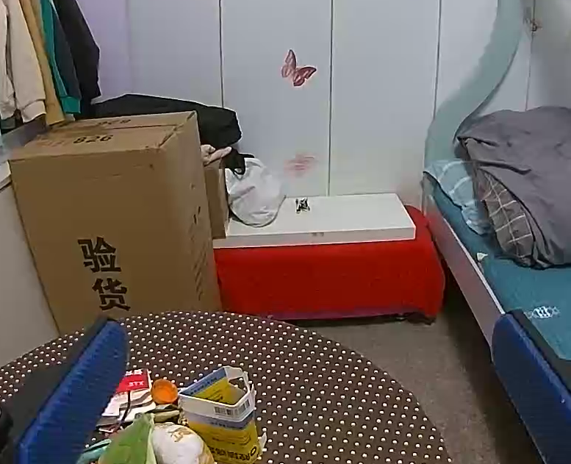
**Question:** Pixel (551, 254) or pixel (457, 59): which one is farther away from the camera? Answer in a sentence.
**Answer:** That's pixel (457, 59).

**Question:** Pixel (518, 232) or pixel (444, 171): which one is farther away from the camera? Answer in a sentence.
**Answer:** That's pixel (444, 171).

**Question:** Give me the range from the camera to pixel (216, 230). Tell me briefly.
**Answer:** Estimated at 1.49m.

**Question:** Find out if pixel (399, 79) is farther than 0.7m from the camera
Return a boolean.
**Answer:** True

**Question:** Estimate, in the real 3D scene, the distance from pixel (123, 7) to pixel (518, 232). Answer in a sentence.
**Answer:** That's roughly 1.49m.

